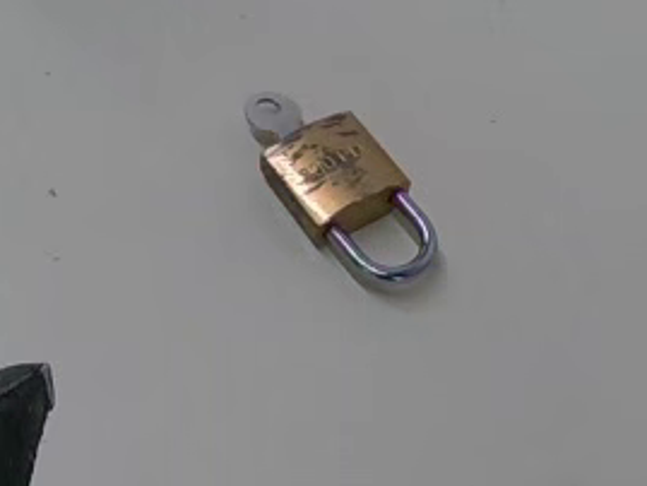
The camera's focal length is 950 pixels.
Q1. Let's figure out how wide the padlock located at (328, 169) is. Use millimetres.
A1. I'd put it at 24 mm.

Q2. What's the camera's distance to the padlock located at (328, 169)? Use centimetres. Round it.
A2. Somewhere near 20 cm.

